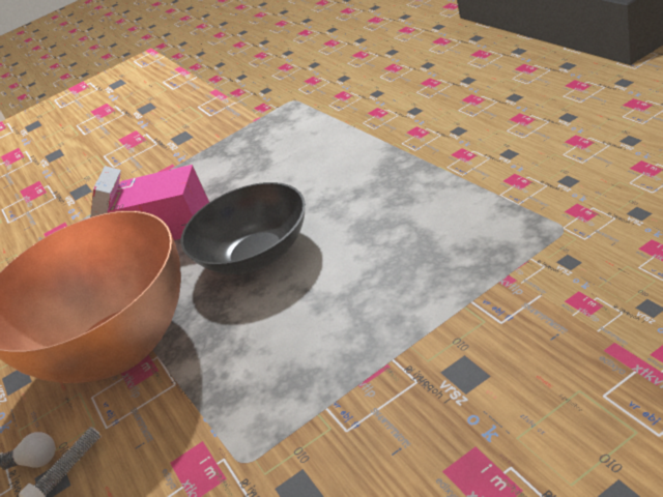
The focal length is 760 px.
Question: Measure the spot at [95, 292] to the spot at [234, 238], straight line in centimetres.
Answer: 18.6

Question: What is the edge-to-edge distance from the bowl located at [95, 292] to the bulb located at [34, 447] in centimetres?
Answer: 5.3

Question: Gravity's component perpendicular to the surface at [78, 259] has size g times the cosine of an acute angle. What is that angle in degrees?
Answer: 71

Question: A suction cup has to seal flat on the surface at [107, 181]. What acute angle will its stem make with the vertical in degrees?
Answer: 32

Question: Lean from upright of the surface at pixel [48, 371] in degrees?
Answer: 15

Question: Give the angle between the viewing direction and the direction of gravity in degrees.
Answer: 54

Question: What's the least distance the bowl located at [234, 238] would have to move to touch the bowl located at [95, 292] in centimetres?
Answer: 2.2

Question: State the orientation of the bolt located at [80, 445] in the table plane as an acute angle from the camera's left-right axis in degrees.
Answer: 55

